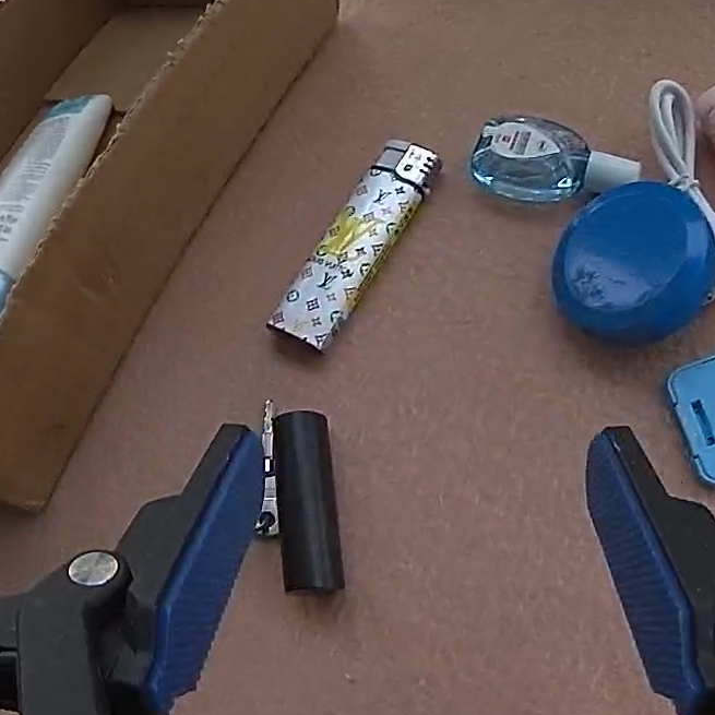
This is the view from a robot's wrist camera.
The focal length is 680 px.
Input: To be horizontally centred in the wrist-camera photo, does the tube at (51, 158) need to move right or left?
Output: right
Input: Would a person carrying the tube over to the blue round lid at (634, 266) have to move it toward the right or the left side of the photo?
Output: right
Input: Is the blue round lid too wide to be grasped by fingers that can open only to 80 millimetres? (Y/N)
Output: N
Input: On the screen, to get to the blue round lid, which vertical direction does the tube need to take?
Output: down
